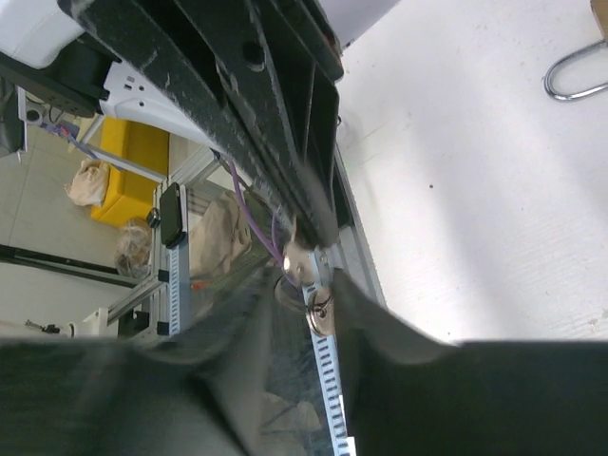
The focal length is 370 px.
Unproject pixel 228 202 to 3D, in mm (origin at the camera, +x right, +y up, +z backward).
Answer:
(-223, 80, -1074)

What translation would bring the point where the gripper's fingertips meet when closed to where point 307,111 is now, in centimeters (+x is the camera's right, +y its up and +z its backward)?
(0.2, 6.9, -0.9)

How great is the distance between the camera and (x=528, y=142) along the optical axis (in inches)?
16.14

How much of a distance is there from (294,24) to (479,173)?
36.0 centimetres

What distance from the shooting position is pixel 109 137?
2696mm

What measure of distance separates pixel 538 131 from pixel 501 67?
10.7 cm

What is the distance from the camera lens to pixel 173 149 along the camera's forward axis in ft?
9.274

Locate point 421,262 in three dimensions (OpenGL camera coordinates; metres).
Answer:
(0.142, -0.039, -0.454)

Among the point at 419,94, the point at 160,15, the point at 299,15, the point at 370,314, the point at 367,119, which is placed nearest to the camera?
the point at 370,314

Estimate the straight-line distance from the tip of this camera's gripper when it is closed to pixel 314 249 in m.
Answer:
0.014

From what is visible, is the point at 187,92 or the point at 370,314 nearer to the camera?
the point at 370,314

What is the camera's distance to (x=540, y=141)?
15.84 inches

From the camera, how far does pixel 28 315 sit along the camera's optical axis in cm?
206.7

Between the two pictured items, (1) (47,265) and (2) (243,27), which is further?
(1) (47,265)

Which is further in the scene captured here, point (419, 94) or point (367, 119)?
point (367, 119)

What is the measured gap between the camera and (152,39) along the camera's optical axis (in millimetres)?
123

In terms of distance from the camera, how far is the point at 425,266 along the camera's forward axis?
0.450 m

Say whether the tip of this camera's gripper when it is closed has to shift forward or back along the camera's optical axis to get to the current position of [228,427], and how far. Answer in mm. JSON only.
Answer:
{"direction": "back", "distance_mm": 84}

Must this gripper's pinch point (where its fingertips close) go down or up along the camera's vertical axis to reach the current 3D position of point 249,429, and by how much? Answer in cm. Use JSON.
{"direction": "down", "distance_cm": 2.6}

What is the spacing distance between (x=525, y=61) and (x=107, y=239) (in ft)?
9.033

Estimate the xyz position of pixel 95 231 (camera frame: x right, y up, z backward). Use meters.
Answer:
(-1.468, -0.005, -2.566)

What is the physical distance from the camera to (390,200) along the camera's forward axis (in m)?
0.509

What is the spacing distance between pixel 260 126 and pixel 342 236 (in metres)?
0.421

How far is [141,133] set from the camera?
2698mm

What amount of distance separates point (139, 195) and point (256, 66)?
2.619m

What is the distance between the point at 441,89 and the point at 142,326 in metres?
0.789

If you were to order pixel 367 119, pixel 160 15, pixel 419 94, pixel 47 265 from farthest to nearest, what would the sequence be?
1. pixel 47 265
2. pixel 367 119
3. pixel 419 94
4. pixel 160 15
